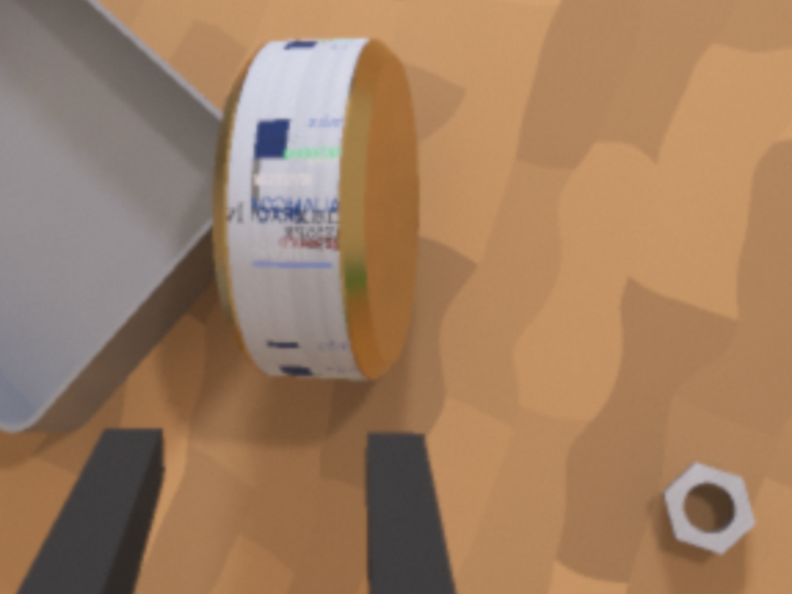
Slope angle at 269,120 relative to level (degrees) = 16
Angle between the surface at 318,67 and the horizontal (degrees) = 39
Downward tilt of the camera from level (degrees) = 78
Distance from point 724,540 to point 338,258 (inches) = 4.9
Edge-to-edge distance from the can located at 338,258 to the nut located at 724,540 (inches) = 2.9
